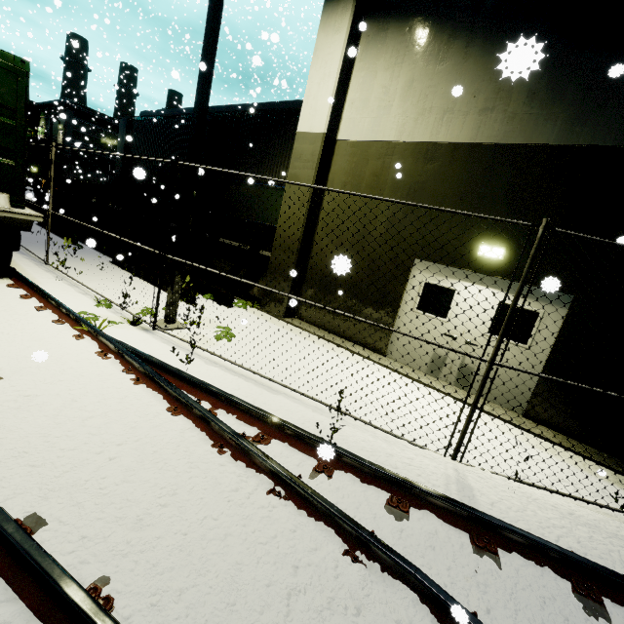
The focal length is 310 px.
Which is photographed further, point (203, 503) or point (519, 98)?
point (519, 98)

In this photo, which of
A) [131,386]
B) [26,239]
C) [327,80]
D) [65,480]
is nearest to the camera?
[65,480]

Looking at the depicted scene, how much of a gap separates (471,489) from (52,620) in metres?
3.51

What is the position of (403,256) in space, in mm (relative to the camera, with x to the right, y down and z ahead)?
(2151, -1300, 7363)

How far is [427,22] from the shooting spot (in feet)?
22.5

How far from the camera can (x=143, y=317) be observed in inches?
261

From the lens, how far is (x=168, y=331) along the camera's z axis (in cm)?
618

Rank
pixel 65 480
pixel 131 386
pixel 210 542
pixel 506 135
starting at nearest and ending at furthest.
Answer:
pixel 210 542
pixel 65 480
pixel 131 386
pixel 506 135

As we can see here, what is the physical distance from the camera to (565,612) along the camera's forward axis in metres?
2.26

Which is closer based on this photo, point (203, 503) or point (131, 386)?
point (203, 503)

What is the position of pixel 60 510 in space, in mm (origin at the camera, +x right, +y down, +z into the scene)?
(-1734, 1370, 2154)

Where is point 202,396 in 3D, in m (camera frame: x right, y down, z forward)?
(-1.35, 1.04, 3.83)

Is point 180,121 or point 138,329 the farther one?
point 180,121

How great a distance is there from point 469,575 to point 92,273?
10.5 meters

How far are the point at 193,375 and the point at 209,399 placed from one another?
72 cm

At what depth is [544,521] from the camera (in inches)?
124

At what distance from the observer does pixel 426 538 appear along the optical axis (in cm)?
261

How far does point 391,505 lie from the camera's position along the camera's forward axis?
2.83 m

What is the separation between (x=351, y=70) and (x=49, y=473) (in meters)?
9.73

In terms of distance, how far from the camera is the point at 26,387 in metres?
3.31

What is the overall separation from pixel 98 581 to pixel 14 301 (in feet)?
18.1

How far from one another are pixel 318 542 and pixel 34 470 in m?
2.25

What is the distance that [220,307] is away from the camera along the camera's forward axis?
8781mm
